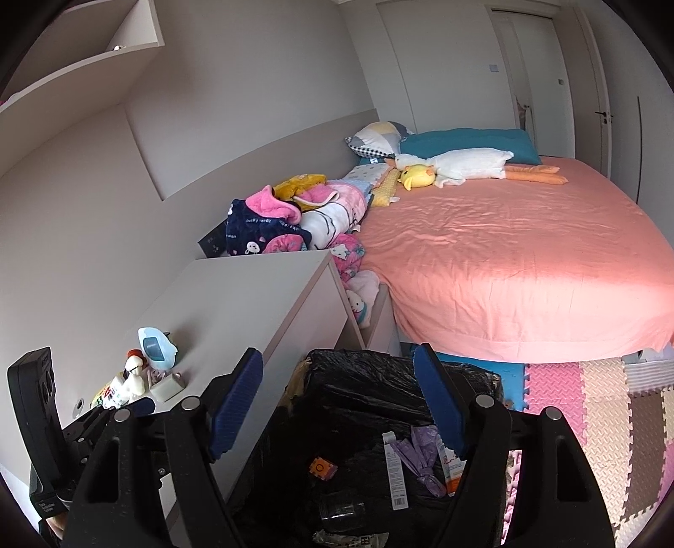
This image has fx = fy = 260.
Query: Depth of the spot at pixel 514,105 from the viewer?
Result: 1735 mm
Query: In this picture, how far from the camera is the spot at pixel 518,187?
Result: 1058 mm
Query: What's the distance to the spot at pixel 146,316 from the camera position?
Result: 541 mm
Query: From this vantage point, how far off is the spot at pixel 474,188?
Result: 1167 mm
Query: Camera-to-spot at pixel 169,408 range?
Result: 290 mm
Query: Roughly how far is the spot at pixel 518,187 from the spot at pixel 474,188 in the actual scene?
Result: 258 mm
